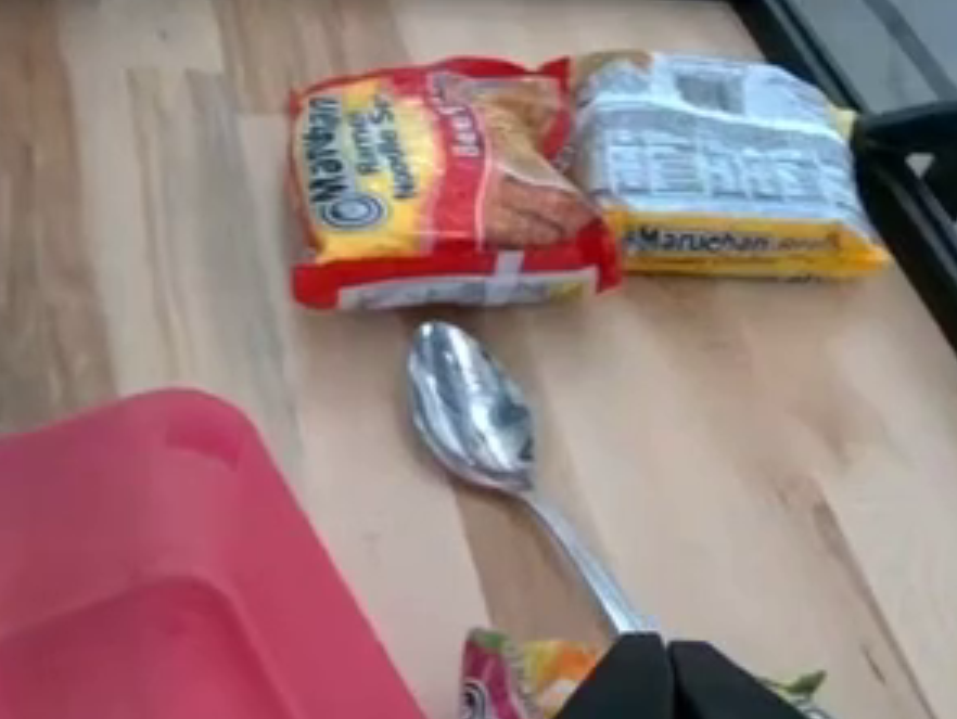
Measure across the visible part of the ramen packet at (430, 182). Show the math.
Physical size: about 9.5 cm
Opposite edges: (291, 187), (567, 179)
Size in pixels = sqrt((567 - 291)^2 + (187 - 179)^2) = 276 px
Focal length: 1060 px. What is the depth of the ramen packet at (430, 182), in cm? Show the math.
Distance from the camera = focal length * physical size / size in pixels = 1060 * 9.5 / 276 = 36.5 cm
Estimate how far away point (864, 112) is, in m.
0.50
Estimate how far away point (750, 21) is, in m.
0.55
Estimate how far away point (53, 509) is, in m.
0.26
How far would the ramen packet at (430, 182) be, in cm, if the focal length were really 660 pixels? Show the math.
Distance from the camera = focal length * physical size / size in pixels = 660 * 9.5 / 276 = 22.7 cm
